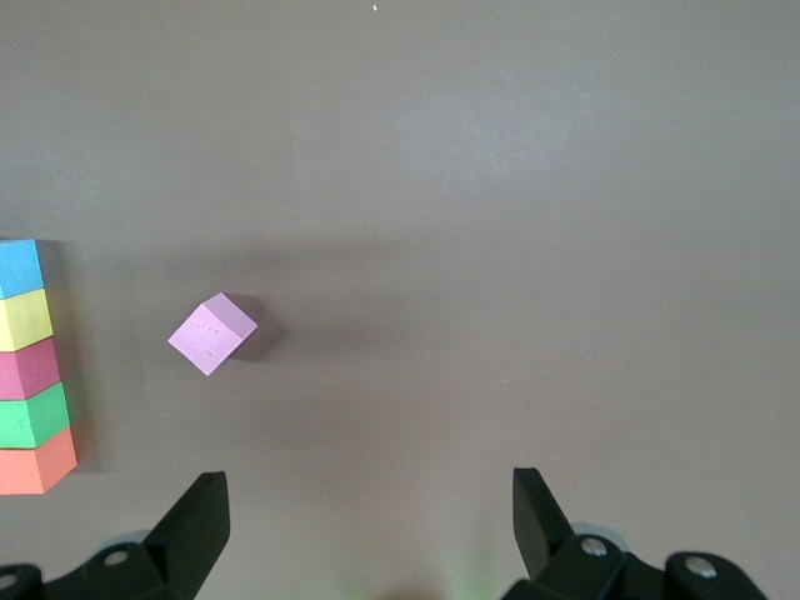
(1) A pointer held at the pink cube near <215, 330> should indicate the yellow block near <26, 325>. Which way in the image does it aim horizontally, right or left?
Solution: left
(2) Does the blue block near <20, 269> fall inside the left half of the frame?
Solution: yes
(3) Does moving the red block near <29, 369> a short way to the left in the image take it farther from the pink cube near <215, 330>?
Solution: yes
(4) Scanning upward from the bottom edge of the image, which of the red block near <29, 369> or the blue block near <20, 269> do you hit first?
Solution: the red block
